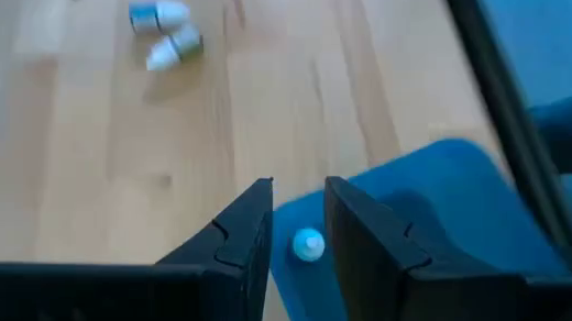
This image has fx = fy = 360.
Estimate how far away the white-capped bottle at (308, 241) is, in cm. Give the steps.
True size ≈ 2.0 cm
Edges: (308, 228), (308, 261)
Apparent size = 261 − 228 = 33 px
Depth = focal length × true size ÷ apparent size = 360 × 2.0 ÷ 33 = 21.8 cm
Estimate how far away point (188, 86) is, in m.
0.282
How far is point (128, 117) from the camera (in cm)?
27.5
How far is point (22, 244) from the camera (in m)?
0.245
